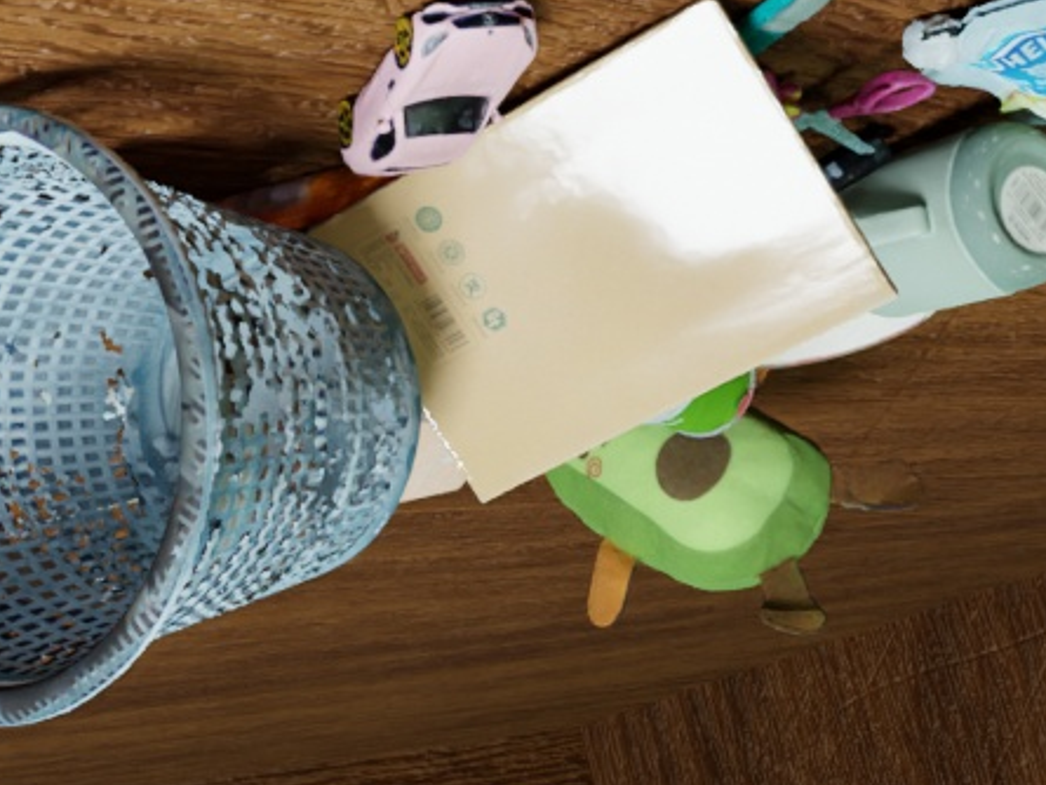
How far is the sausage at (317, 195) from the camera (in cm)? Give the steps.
Opposite edges: (247, 216), (392, 177)
True span across the line of sight ~ 6.6 cm
Span in pixels = sqrt((392 - 247)**2 + (216 - 177)**2) = 150 px
Focal length ~ 2160 px
Depth = focal length * true span / span in pixels = 2160 * 6.6 / 150 = 95.0 cm
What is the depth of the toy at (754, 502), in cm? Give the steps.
Opposite edges: (549, 483), (916, 485)
True span across the line of sight ~ 23.0 cm
Span in pixels = sqrt((916 - 549)**2 + (485 - 483)**2) = 367 px
Depth = focal length * true span / span in pixels = 2160 * 23.0 / 367 = 135.4 cm
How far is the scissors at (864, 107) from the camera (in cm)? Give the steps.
Opposite edges: (780, 98), (937, 85)
True span across the line of sight ~ 7.1 cm
Span in pixels = sqrt((937 - 780)**2 + (98 - 85)**2) = 158 px
Depth = focal length * true span / span in pixels = 2160 * 7.1 / 158 = 97.1 cm
